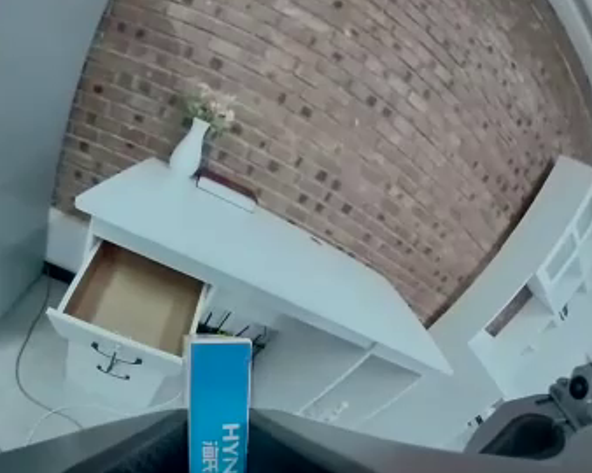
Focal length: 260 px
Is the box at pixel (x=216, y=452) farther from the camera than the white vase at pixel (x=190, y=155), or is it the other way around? white vase
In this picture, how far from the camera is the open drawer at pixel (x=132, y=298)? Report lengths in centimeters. 59.6
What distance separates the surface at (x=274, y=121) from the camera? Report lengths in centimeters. 107.8
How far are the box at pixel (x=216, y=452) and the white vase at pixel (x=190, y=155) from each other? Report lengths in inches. 39.4
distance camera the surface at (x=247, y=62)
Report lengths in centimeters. 96.2
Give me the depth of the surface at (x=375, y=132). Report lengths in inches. 47.2
